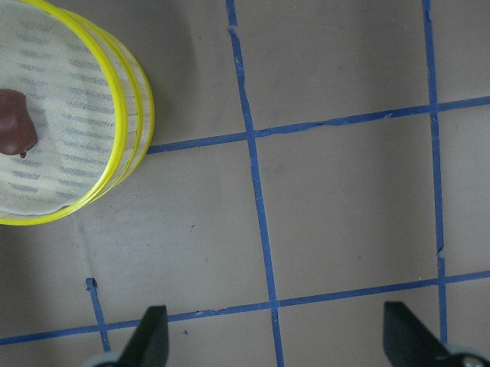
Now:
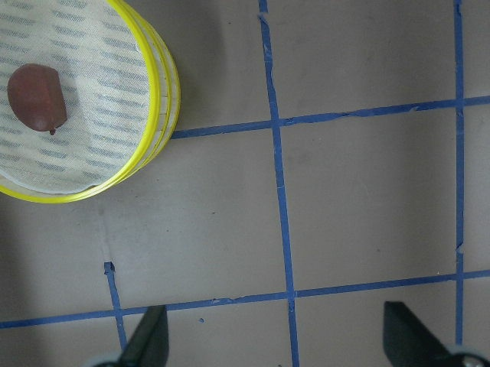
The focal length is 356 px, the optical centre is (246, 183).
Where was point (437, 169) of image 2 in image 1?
[414, 175]
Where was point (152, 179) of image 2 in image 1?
[130, 194]
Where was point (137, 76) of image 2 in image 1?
[105, 96]
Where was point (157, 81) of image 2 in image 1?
[122, 101]
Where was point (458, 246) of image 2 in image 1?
[438, 251]
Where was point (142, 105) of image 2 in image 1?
[111, 124]
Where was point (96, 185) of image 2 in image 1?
[68, 205]
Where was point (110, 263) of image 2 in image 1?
[92, 279]
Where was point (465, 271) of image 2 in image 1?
[446, 275]
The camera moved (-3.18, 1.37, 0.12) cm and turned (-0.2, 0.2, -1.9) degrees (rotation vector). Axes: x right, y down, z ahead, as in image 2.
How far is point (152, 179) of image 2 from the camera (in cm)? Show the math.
In image 1: (130, 194)
Lens distortion: small
With the camera's turn undone = (130, 194) rotated by (0.2, -0.2, 1.9) degrees = (128, 189)
Disparity in x = 128 - 152 = -24 px
Pixels from centre = 128 - 246 = -118 px
Depth = (focal length × move right - pixels from centre × move ahead) / disparity = (356 × (-3.18) - (-118) × 0.12) / (-24) = (-1132.08 - (-14.16)) / (-24) = -1117.92 / (-24) = 46.6 cm
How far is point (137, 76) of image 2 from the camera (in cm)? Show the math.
In image 1: (105, 96)
Lens distortion: small
With the camera's turn undone = (105, 96) rotated by (0.2, -0.2, 1.9) degrees = (106, 90)
Disparity in x = 106 - 137 = -31 px
Pixels from centre = 106 - 246 = -140 px
Depth = (focal length × move right - pixels from centre × move ahead) / disparity = (356 × (-3.18) - (-140) × 0.12) / (-31) = (-1132.08 - (-16.8)) / (-31) = -1115.28 / (-31) = 36.0 cm
